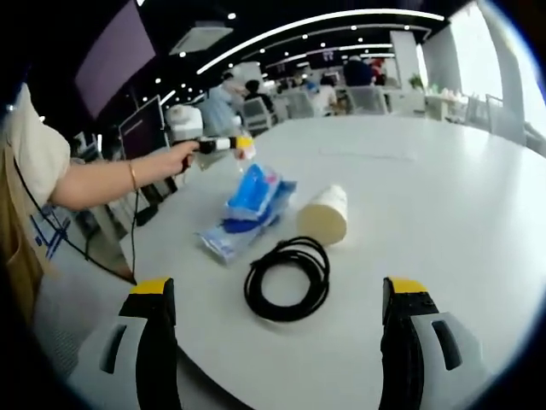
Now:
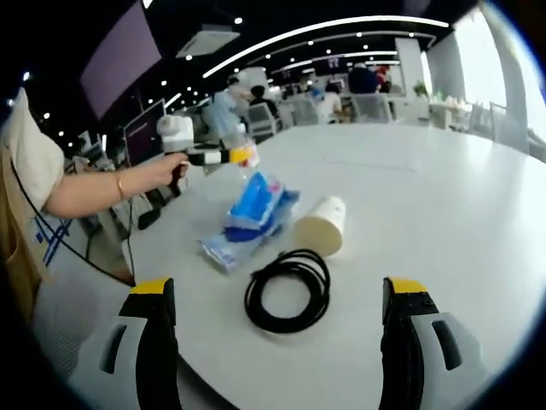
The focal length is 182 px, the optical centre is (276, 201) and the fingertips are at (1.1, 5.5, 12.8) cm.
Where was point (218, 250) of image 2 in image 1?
[217, 242]
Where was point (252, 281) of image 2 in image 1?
[251, 270]
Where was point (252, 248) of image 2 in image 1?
[251, 239]
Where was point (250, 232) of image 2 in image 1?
[248, 223]
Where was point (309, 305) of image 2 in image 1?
[309, 292]
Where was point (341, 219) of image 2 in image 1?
[344, 207]
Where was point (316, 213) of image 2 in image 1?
[319, 201]
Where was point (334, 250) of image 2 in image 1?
[338, 239]
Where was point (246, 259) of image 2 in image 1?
[244, 249]
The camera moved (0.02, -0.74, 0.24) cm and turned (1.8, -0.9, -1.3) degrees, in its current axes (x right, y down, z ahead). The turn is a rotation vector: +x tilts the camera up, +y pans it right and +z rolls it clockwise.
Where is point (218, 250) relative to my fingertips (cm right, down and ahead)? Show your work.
Same point in image 1: (217, 242)
Lens distortion: small
Without the rotation = (217, 242) rotated by (-1.8, 0.9, 1.3) degrees = (219, 247)
Shift in y = 247 - 250 = -3 px, too small to triangulate
Depth ~ 29.3 cm
Right of the camera ~ -9.9 cm
Down from the camera ~ 8.4 cm
Offset = (right, down, depth) - fingertips = (-9.9, 8.4, 29.3) - (1.1, 5.5, 12.8) = (-11.0, 2.9, 16.5) cm
Would the fingertips close on that exact spot? no
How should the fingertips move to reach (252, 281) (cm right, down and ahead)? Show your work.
Same point in image 1: (251, 270)
Lens distortion: small
Without the rotation = (251, 270) rotated by (-1.8, 0.9, 1.3) degrees = (252, 276)
Shift in y = 276 - 281 = -5 px, too small to triangulate
Depth ~ 22.5 cm
Right of the camera ~ -3.3 cm
Down from the camera ~ 10.7 cm
Offset = (right, down, depth) - fingertips = (-3.3, 10.7, 22.5) - (1.1, 5.5, 12.8) = (-4.4, 5.2, 9.7) cm
Would the fingertips close on that exact spot? no
